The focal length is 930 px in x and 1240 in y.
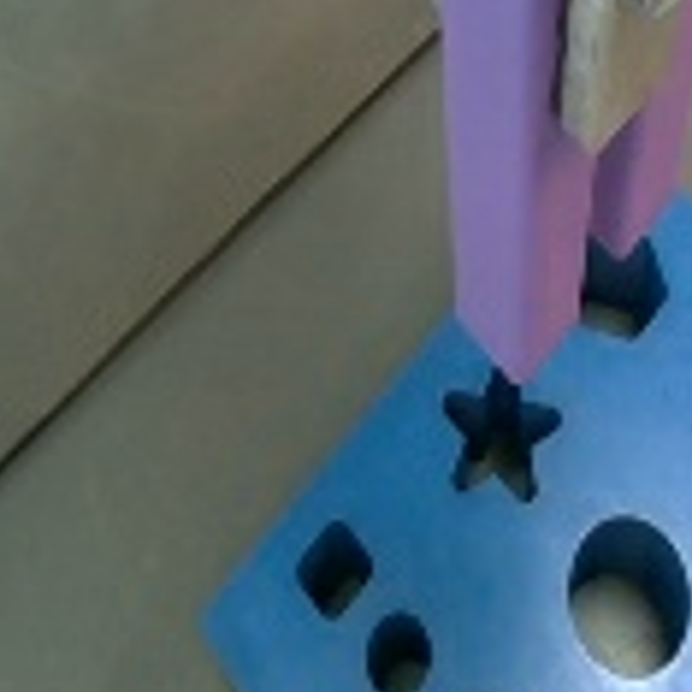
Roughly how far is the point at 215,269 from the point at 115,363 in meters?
0.056

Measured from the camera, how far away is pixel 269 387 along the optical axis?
0.433 metres

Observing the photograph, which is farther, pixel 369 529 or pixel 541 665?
pixel 369 529

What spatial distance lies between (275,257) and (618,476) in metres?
0.192

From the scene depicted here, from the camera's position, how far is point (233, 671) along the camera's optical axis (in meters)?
0.338

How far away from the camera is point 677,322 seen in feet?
1.181

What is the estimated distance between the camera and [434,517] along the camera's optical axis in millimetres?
347

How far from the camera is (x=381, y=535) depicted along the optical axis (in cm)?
34.7

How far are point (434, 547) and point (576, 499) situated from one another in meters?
0.054

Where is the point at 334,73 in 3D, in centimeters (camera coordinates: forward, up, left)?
(47.3, 10.5, 0.5)

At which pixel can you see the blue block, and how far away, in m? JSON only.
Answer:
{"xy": [487, 635], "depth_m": 0.329}

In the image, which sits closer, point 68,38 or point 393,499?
point 393,499

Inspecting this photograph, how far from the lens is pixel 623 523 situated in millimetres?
339

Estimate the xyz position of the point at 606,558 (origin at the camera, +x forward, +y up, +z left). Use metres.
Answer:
(0.362, -0.063, -0.103)

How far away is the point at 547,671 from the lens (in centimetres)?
32.1

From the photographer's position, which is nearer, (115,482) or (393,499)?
(393,499)

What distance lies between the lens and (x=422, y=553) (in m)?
0.343

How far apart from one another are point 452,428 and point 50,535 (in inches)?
7.09
